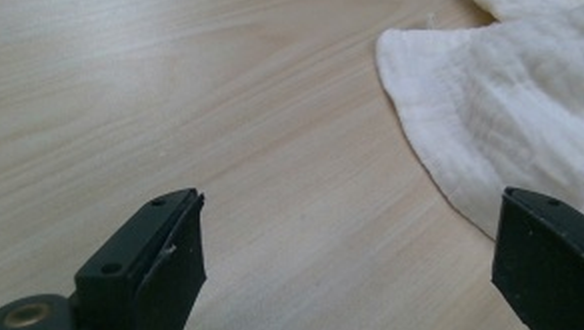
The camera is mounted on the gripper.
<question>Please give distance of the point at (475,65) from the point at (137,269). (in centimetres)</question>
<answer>Looks like 18.0 cm.</answer>
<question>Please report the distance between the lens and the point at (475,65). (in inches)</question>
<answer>7.8 in or so.</answer>
